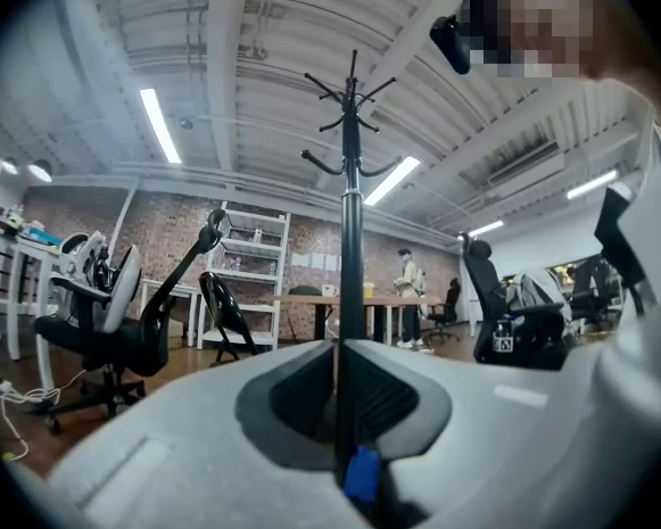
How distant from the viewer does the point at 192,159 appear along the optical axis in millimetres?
2227

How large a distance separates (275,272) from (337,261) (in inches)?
48.53

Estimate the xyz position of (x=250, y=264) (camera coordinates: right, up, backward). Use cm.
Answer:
(-125.2, -0.6, -255.8)

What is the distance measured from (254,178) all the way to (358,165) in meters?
2.54

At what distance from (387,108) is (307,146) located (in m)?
1.21

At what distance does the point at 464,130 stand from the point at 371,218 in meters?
2.33

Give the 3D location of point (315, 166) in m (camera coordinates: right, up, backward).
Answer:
(-0.247, 1.626, -2.595)

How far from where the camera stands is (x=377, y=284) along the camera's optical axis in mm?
3349

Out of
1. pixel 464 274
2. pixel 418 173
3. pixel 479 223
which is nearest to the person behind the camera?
pixel 418 173

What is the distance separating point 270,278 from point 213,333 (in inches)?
39.88

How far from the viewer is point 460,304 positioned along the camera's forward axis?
13.904 ft

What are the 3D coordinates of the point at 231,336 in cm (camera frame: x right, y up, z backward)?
(-120.3, -88.4, -185.1)

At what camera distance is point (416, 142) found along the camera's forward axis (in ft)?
6.38

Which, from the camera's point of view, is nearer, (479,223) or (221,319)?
(221,319)

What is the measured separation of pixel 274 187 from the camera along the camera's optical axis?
262.0cm

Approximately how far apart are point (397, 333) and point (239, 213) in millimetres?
3513

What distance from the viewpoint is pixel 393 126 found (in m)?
1.76

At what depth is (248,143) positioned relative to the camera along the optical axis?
2083mm

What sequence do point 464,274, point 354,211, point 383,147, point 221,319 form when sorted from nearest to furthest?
point 354,211 < point 221,319 < point 383,147 < point 464,274

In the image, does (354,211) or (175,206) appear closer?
(354,211)

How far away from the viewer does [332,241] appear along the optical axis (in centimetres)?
319.4

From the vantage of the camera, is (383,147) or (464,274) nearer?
(383,147)

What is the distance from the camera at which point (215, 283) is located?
44.1 cm
